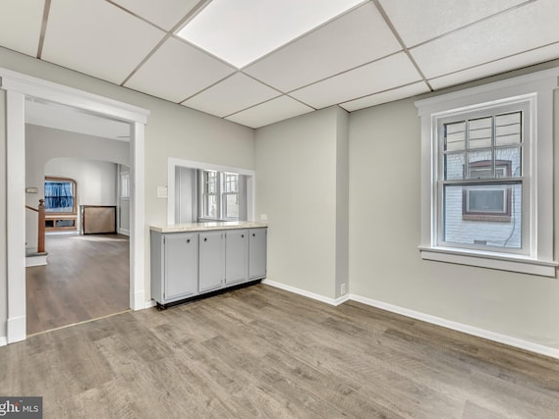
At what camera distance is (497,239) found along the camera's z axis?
250 cm

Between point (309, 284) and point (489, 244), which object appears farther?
point (309, 284)

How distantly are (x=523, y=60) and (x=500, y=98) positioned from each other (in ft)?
1.05

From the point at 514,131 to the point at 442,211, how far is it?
962 mm

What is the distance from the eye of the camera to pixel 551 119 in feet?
6.98

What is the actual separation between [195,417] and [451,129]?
3.36m

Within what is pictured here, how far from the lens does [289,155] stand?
3815mm

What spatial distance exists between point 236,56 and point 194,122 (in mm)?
1508

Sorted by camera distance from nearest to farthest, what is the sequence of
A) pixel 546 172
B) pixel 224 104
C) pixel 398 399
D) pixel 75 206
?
pixel 398 399, pixel 546 172, pixel 224 104, pixel 75 206

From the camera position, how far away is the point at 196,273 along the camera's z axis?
3348 millimetres

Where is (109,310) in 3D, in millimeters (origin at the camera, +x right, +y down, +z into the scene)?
(-1943, 1160, 3083)

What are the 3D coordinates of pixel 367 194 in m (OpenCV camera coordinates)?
(1.13, -0.19, 3.28)

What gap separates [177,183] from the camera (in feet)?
21.1

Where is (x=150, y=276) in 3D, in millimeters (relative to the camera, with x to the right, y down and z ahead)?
(-1546, 805, 3225)

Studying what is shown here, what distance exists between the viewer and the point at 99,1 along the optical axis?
170 centimetres

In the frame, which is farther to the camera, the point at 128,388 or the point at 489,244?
the point at 489,244

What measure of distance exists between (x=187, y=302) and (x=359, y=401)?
2.38m

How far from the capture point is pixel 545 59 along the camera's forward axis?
2.12 metres

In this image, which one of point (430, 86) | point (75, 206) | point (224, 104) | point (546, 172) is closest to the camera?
point (546, 172)

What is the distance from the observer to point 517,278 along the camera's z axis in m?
2.29

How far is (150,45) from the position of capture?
2.14m

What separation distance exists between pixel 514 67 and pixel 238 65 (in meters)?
2.47

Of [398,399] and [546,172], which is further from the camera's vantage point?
[546,172]
